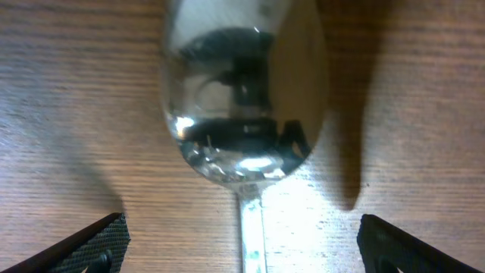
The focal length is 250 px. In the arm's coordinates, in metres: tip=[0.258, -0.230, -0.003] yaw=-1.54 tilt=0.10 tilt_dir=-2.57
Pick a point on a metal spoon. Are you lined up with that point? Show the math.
Metal spoon: at (245, 80)
Where the gripper would land: (239, 216)
Offset right in the picture ~ 0.002 m
Offset up in the picture ~ 0.059 m
Picture right, in the arm's axes = (cos(yaw), sin(yaw)) = (cos(-1.54), sin(-1.54)) = (0.031, -1.000)
Picture up, in the arm's axes = (-sin(yaw), cos(yaw)) = (1.000, 0.031)
Move = offset right * picture right + offset up * picture up = 0.002 * (0.031, -1.000) + 0.059 * (1.000, 0.031) = (0.059, 0.000) m
New position = tip + move = (0.258, -0.230) + (0.059, 0.000) = (0.317, -0.230) m
Distance to move = sqrt(0.059**2 + 0.000**2) = 0.059 m
Lined up (within 0.02 m)? 0.059 >= 0.02, so no
